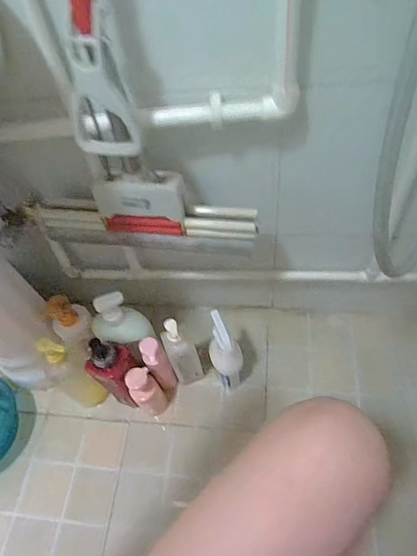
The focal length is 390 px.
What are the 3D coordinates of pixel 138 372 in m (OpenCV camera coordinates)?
(-0.137, 0.183, 0.757)

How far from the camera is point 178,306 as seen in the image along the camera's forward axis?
99.7cm

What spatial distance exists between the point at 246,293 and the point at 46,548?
0.691 metres

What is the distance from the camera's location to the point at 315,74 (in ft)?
1.670

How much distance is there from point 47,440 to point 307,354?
63.2cm

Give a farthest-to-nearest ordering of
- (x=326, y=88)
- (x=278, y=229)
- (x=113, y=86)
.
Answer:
(x=278, y=229), (x=326, y=88), (x=113, y=86)

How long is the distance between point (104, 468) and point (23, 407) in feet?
0.789

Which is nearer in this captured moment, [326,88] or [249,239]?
[326,88]

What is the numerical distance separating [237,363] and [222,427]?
0.448ft

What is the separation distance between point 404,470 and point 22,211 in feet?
2.890

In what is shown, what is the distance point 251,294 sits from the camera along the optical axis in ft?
3.360

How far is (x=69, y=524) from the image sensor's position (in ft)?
2.500

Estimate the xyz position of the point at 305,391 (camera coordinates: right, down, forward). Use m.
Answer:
(0.224, 0.261, 0.893)

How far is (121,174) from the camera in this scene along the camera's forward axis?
22.70 inches

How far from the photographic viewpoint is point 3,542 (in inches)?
29.76

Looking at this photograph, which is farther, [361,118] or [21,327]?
[21,327]

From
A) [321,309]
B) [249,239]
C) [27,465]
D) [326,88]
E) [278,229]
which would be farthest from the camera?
[321,309]

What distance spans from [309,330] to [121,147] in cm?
66.8

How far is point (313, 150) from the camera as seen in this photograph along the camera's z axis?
58.2cm

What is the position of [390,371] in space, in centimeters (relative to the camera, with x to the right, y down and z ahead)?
(40.6, 20.9, 86.8)

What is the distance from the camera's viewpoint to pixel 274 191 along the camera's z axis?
663 millimetres

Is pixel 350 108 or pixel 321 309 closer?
pixel 350 108

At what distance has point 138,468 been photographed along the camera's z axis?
2.637ft
